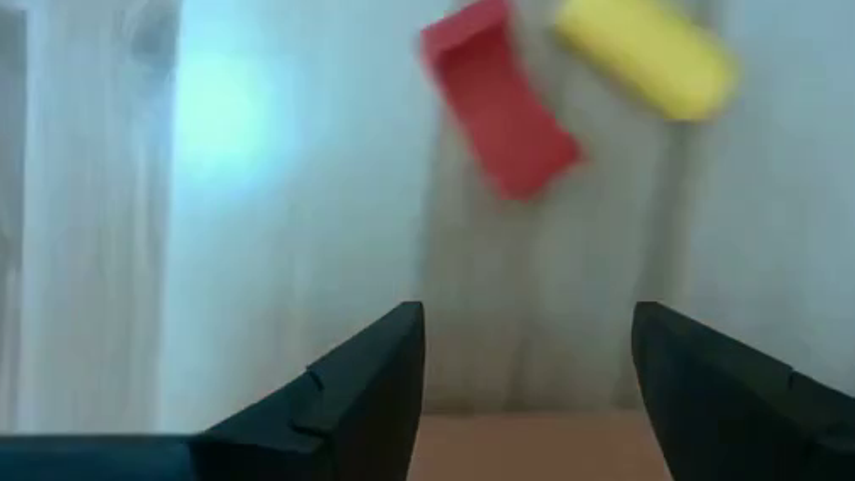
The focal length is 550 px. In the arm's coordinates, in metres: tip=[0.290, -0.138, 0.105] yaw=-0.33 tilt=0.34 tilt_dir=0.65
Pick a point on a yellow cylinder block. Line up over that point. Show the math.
Yellow cylinder block: pixel (622, 22)
Going straight down, the gripper lands at: (455, 271)
Error right in the image ≈ 0.048 m
Error up in the image ≈ 0.082 m
Image right, in the arm's axes = (cos(yaw), sin(yaw)) = (cos(-0.33), sin(-0.33)) = (0.946, -0.324)
Image up, in the arm's axes = (-sin(yaw), cos(yaw)) = (0.324, 0.946)
Move = error right · image right + error up · image up = 0.048 · (0.946, -0.324) + 0.082 · (0.324, 0.946) = (0.072, 0.062) m
New position = tip + move = (0.290, -0.138) + (0.072, 0.062) = (0.362, -0.076) m
Length of the move = √(0.072² + 0.062²) = 0.095 m
Lined up before moving (within 0.02 m)? 0.095 ≥ 0.02, so no
